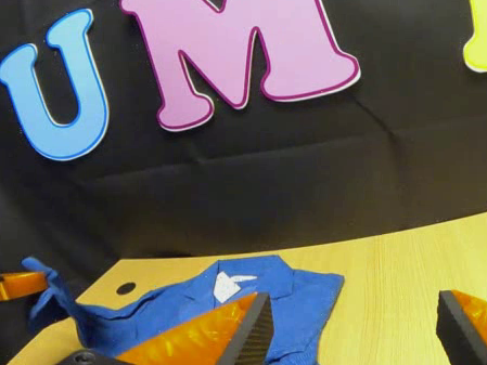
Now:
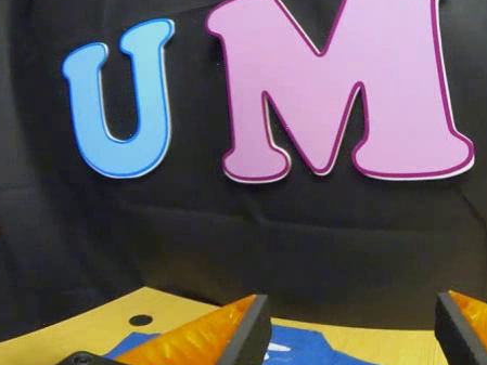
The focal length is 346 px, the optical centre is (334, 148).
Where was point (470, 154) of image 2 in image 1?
[356, 67]
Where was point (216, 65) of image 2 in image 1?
[135, 38]
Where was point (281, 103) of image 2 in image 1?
[195, 57]
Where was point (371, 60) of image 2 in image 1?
[262, 7]
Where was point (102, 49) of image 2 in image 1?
[31, 48]
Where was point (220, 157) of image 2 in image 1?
[154, 114]
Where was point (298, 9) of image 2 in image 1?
out of view
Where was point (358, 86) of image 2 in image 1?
[255, 30]
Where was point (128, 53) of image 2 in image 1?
[56, 46]
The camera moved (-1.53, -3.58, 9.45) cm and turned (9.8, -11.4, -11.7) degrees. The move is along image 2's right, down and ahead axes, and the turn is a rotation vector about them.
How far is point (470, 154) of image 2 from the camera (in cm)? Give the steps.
Match in image 1: (356, 67)
Lens distortion: too large to triangulate
Depth by eye ~ 39.6 cm
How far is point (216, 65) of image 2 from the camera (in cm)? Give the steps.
Match in image 1: (135, 38)
Lens distortion: too large to triangulate
Depth by eye ~ 49.9 cm
